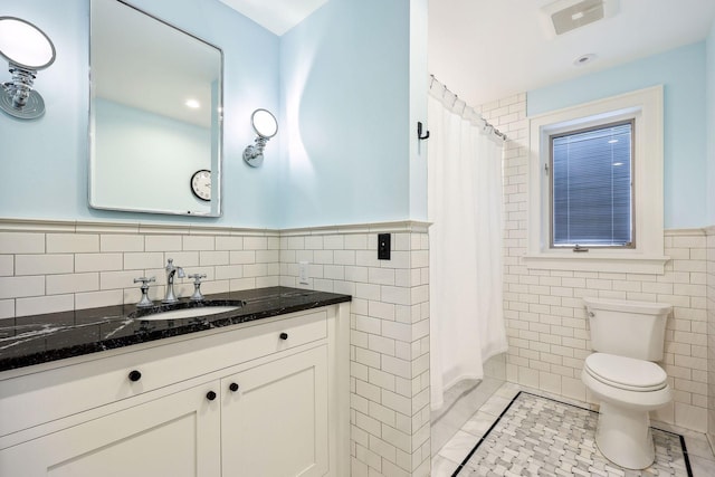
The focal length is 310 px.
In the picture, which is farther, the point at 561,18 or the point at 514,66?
the point at 514,66

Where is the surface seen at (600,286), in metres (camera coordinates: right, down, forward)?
(1.70, 0.34, 2.20)

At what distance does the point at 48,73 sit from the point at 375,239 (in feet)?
4.59

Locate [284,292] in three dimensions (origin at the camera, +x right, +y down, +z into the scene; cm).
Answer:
(-39, 28, 165)

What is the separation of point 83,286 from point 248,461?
0.92 meters

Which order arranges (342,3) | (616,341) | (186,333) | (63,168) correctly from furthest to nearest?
(616,341)
(342,3)
(63,168)
(186,333)

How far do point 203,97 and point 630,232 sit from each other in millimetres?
2844

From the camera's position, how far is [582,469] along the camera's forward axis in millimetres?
1598

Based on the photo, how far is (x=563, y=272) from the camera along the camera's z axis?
2350mm

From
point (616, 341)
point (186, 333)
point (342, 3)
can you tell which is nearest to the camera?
point (186, 333)

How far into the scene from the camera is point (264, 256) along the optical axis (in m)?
1.83

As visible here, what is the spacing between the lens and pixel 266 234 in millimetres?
1841

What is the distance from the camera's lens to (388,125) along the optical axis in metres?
1.40

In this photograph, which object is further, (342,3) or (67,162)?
(342,3)

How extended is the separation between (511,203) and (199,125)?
2.32 m

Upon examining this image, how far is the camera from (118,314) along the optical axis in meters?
1.15

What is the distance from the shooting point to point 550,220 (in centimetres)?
253

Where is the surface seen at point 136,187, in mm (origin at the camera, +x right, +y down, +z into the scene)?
(-973, -227, 1380)

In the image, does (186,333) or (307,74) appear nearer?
(186,333)

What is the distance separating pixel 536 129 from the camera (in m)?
2.46

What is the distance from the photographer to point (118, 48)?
52.8 inches

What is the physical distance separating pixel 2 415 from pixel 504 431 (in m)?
2.23

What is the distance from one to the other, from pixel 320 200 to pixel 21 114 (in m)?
1.17
